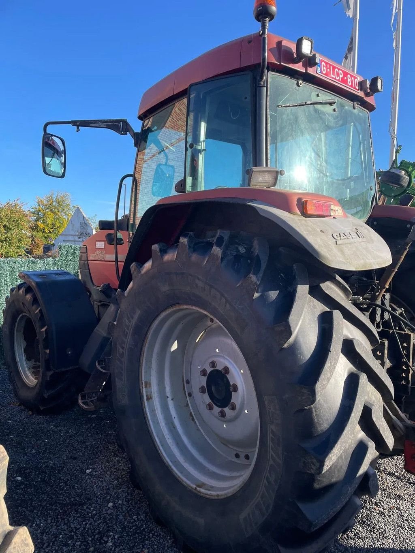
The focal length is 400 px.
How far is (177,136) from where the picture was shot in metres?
2.66

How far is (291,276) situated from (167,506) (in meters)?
1.19

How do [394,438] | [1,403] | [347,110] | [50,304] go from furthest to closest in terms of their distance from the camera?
1. [1,403]
2. [50,304]
3. [347,110]
4. [394,438]

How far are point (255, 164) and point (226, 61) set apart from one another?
1.99 ft

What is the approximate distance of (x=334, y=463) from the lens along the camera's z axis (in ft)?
4.32

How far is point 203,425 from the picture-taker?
2.12 m

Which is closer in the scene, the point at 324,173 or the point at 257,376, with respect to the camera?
the point at 257,376

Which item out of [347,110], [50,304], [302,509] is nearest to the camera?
[302,509]

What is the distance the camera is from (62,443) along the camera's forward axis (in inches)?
112

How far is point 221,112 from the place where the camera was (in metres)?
2.24

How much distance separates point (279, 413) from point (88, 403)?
1.77 metres

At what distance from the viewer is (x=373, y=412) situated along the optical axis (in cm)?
142

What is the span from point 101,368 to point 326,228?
1802 millimetres

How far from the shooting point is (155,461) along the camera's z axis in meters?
1.98

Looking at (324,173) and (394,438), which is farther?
(324,173)

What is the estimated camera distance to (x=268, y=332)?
1411mm

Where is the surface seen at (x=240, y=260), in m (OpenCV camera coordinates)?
(0.13, -0.06, 1.61)

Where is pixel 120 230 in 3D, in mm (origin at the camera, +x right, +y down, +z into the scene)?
(-716, -382, 3338)

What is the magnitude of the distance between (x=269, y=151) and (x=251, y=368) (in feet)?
3.75

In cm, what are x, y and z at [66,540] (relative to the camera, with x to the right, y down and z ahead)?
(-66, 123, 189)

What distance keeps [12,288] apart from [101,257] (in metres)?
0.91

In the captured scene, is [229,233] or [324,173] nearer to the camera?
[229,233]

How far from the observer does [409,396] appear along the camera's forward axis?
2.06 metres
